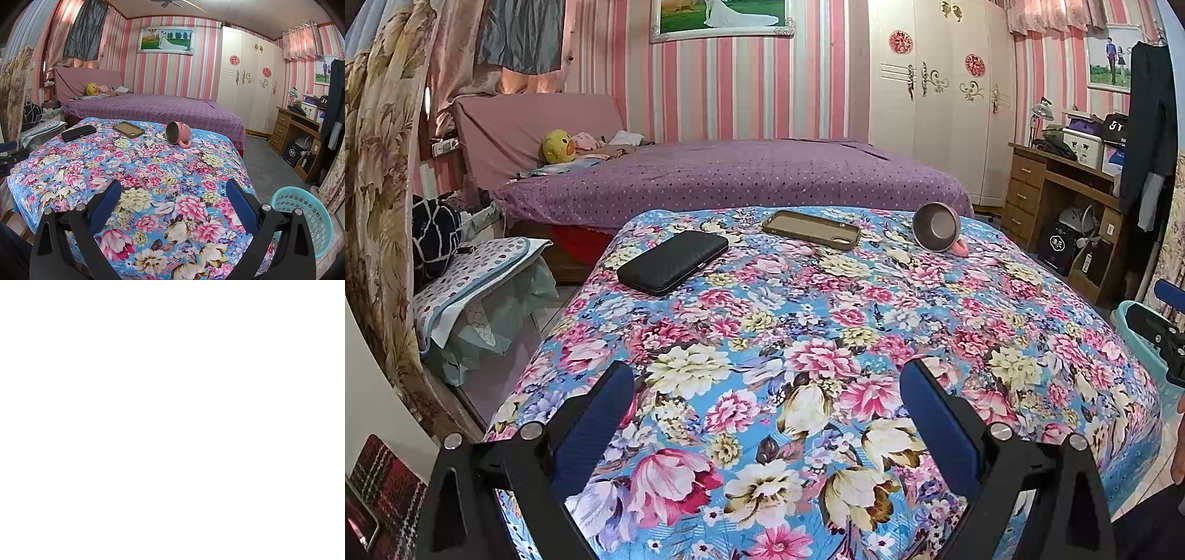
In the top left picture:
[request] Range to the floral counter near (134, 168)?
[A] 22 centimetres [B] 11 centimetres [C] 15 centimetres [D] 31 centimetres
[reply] D
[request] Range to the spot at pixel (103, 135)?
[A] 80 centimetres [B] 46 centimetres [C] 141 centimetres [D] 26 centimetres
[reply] B
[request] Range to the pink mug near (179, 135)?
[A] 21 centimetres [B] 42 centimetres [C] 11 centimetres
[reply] B
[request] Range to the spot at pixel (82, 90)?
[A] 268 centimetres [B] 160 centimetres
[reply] B
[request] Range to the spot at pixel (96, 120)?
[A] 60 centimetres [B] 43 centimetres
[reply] A
